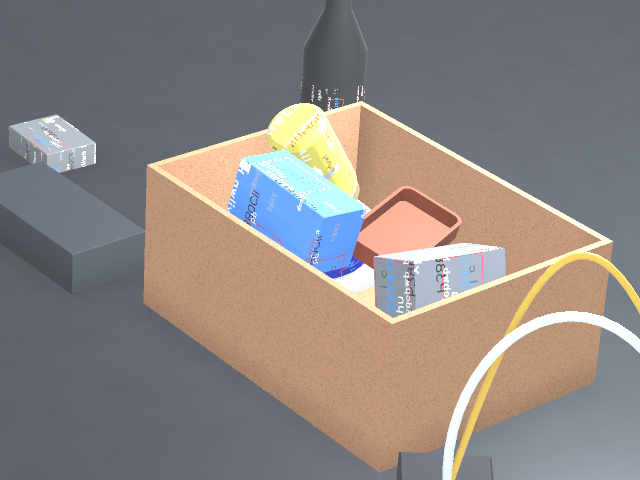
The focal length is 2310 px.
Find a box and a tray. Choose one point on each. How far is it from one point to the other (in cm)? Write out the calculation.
Box: at (297, 209), depth ≈ 235.6 cm
Tray: at (405, 225), depth ≈ 246.9 cm
Difference across the image ≈ 11.5 cm
Depth difference = 246.9 − 235.6 = 11.3 cm
Total distance = √(difference across the image² + depth difference²) = √(11.5² + 11.3²) = 16.1 cm
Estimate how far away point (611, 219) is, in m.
2.782
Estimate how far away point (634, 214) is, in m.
2.797
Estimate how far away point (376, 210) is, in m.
2.448
